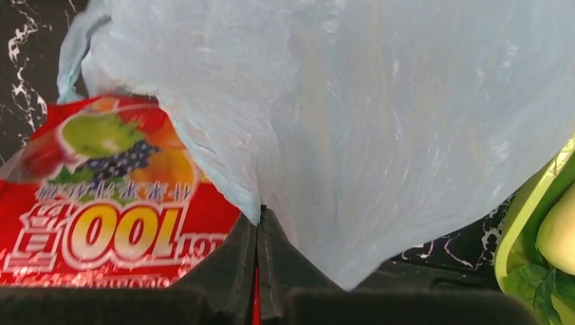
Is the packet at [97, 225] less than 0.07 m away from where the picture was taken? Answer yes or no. No
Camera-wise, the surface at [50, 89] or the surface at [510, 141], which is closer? The surface at [510, 141]
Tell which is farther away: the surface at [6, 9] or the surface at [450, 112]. The surface at [6, 9]
